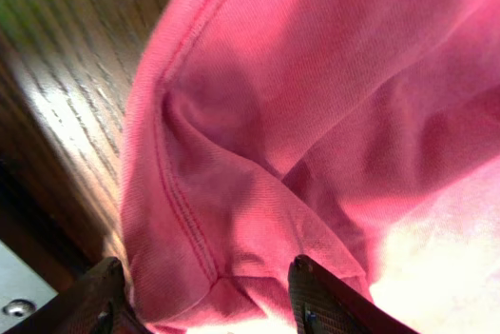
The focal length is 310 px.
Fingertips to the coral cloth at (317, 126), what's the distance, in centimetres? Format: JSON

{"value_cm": 6}

